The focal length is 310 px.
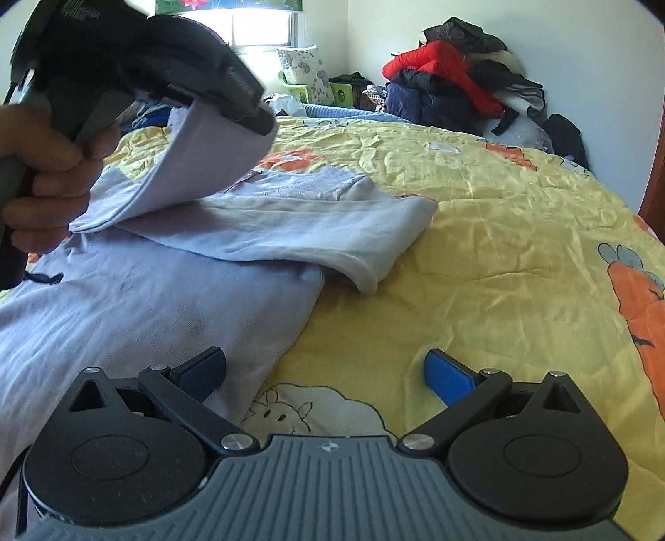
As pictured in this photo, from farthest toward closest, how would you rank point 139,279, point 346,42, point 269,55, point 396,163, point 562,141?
1. point 346,42
2. point 269,55
3. point 562,141
4. point 396,163
5. point 139,279

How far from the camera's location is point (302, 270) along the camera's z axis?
197 millimetres

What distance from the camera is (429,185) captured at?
0.341 m

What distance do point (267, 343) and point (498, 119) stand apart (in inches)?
67.86

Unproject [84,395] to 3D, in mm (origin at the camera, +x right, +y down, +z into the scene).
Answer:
(-69, 33, 63)

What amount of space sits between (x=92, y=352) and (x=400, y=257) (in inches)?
8.49

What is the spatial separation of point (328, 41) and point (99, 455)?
10.175 feet

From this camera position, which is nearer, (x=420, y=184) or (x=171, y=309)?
(x=171, y=309)

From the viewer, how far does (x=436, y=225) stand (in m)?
0.260

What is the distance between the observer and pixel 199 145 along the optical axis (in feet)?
0.616

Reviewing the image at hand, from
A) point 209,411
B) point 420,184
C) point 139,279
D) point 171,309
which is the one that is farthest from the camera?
point 420,184

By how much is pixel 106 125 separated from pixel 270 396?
0.518 ft

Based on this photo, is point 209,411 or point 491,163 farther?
point 491,163

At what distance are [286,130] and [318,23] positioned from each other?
2450 mm

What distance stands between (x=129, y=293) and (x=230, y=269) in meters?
0.076

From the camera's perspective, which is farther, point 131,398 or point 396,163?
point 396,163

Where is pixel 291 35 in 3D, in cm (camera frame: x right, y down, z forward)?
(-30.5, -205.8, 202.8)

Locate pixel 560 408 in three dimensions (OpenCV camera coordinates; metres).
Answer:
(0.068, 0.038, 0.066)

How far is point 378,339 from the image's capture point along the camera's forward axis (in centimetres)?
16.0

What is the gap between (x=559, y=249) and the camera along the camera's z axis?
0.231 meters

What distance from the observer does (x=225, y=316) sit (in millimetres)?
171

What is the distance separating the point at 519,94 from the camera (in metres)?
1.206

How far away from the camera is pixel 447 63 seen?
1.168 meters
